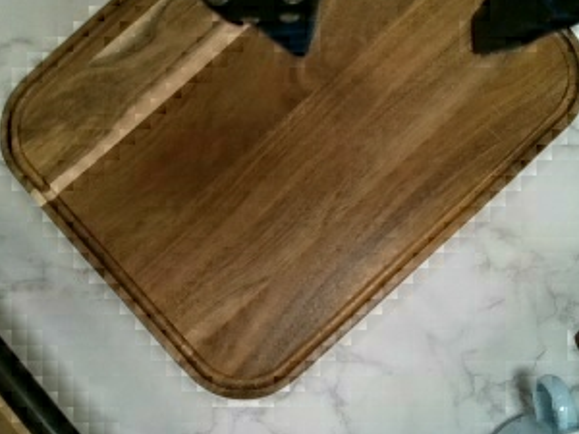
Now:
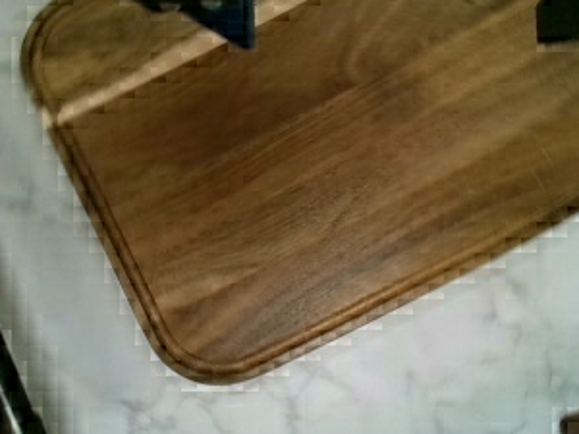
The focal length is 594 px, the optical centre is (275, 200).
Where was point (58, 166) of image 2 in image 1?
[62, 239]
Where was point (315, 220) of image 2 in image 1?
[308, 224]
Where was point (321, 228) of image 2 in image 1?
[315, 229]
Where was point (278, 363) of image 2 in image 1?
[311, 361]
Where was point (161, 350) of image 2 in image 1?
[203, 380]
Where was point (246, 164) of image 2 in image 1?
[232, 191]
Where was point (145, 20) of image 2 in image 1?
[107, 82]
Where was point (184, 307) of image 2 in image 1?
[212, 336]
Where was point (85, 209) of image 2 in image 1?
[97, 270]
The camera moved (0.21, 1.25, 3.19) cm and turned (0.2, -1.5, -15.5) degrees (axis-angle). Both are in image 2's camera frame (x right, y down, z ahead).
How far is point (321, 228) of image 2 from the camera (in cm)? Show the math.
In image 1: (315, 229)
Lens distortion: small
Without the rotation = (315, 229) rotated by (-0.2, 1.5, 15.5) degrees = (321, 243)
Parallax in y = 243 − 228 = 15 px
Pixels from centre = 243 − 200 = 43 px
Depth = (focal length × move down − pixels from centre × move ahead) ÷ parallax = (594 × 1.25 − 43 × 3.19) ÷ 15 = (742.5 − 137.17) ÷ 15 = 605.33 ÷ 15 = 40.4 cm
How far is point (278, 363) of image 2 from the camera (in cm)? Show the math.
In image 1: (311, 361)
Lens distortion: small
Without the rotation = (311, 361) rotated by (-0.2, 1.5, 15.5) degrees = (282, 369)
Parallax in y = 369 − 363 = 6 px, too small to triangulate
Estimated depth ≈ 40.0 cm
